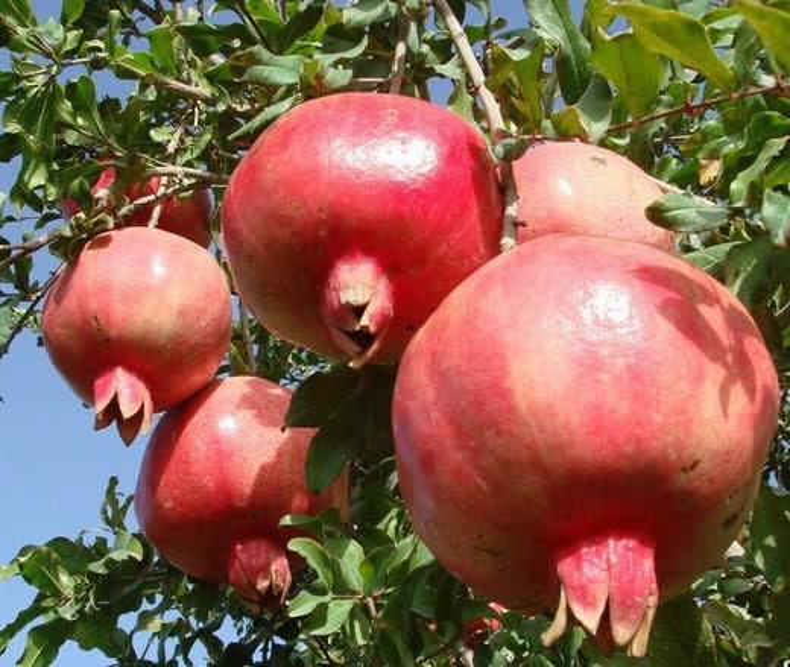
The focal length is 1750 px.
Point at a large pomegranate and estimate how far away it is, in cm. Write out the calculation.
Pixel: (585, 429)
Endpoints: (524, 611), (643, 246)
Apparent size = √((643 - 524)² + (611 - 246)²) = 384 px
Actual size ≈ 10.3 cm
Distance = focal length · actual size / apparent size = 1750 · 10.3 / 384 = 46.9 cm
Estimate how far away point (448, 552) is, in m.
0.49
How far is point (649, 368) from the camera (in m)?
0.46
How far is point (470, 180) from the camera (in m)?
0.56
